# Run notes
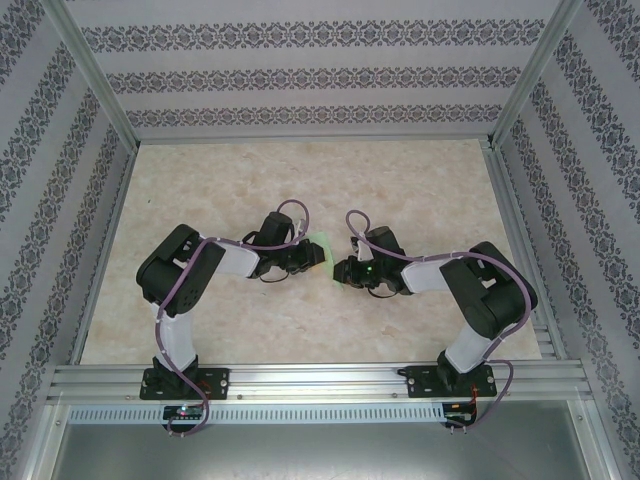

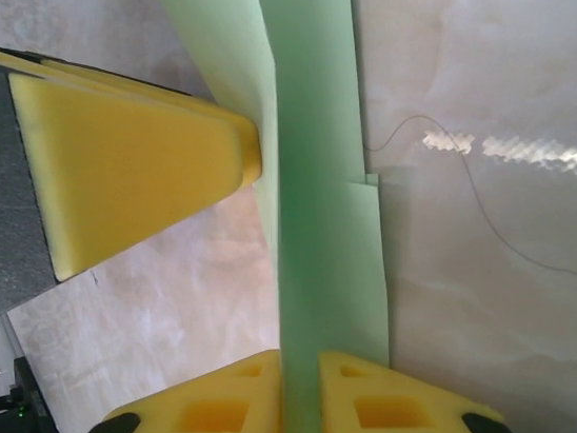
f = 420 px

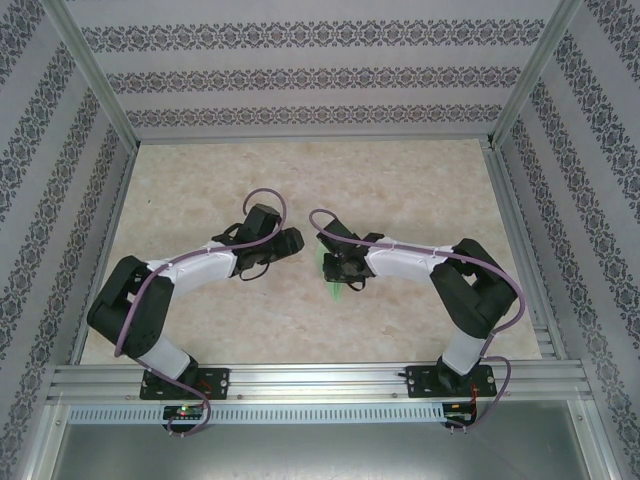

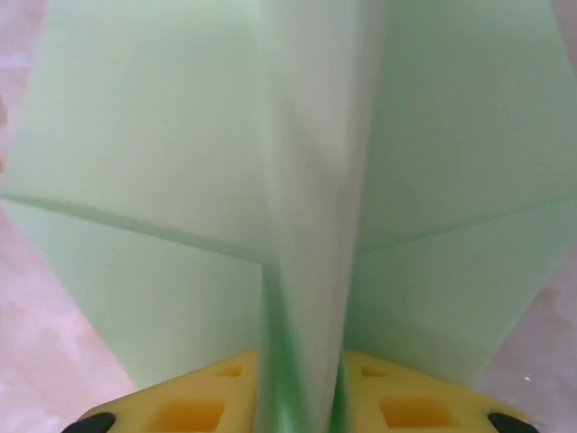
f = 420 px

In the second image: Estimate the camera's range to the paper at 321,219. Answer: I'd estimate 9.0 cm.
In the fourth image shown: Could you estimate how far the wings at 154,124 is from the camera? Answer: Maybe 10.0 cm.
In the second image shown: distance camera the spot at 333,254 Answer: 8.9 cm or so.
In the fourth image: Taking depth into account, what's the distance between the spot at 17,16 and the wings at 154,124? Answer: It comes to 4.6 cm.
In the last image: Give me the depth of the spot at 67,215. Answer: Its depth is about 11.0 cm.
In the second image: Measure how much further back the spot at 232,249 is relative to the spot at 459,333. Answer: About 5.2 cm further away.
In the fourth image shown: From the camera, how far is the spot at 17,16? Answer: 10.5 cm, roughly.
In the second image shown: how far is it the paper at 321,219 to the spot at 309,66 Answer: 3.3 cm or so.
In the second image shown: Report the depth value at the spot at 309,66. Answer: It's roughly 8.8 cm from the lens.
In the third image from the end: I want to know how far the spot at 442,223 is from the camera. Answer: 7.3 cm from the camera.
